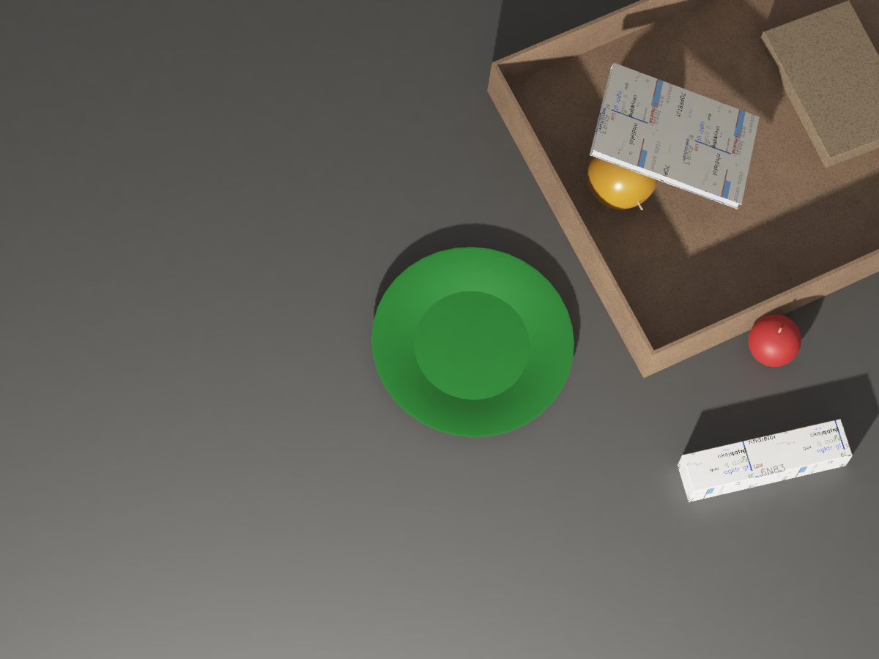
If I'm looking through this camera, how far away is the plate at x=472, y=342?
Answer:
The depth is 299 cm.
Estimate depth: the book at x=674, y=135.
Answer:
Somewhere near 301 cm.
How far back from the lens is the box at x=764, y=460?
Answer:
293 cm from the camera.
